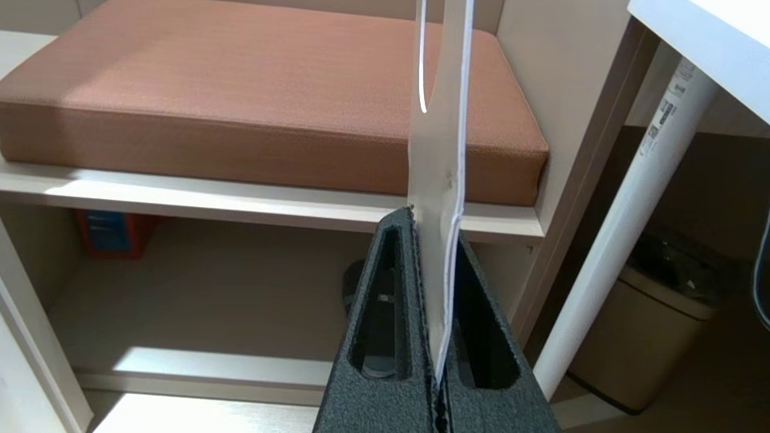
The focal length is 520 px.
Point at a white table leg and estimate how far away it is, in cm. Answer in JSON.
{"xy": [688, 94], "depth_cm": 43.7}
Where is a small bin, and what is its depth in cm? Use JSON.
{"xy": [663, 298], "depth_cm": 79.8}
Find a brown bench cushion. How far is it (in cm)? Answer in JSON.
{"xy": [190, 87], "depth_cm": 64.5}
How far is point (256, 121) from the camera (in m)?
0.611
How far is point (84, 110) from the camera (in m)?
0.605
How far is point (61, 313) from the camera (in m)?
0.929
